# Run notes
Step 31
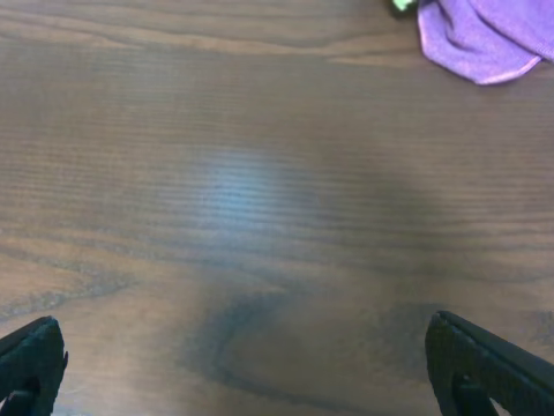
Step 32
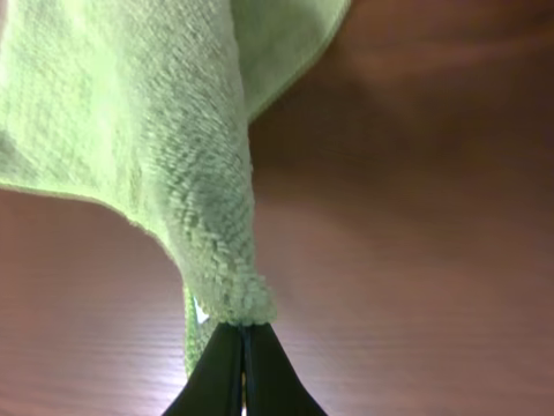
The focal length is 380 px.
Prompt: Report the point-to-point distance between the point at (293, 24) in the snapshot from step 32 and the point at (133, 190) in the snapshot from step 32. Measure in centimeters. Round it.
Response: Roughly 12cm in a straight line.

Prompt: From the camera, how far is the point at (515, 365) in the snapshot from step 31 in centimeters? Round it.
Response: Approximately 7cm.

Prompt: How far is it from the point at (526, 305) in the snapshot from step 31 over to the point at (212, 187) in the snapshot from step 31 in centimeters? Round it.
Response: Around 18cm, point to point.

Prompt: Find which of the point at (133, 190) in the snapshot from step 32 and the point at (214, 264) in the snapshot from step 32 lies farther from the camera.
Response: That would be the point at (133, 190) in the snapshot from step 32.

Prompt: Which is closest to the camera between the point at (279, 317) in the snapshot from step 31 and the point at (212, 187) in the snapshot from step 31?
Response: That would be the point at (279, 317) in the snapshot from step 31.

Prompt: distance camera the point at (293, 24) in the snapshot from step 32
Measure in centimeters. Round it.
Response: Close to 19cm.

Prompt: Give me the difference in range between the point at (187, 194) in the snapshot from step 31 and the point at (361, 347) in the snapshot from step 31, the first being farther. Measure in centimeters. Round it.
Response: About 3cm further away.

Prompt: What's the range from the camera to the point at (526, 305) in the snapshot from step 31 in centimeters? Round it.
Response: 20cm from the camera.

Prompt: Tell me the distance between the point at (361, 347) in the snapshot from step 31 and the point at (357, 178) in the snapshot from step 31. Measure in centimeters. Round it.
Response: Somewhere around 10cm.

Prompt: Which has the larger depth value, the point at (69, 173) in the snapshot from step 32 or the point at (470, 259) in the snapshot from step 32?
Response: The point at (69, 173) in the snapshot from step 32 is more distant.

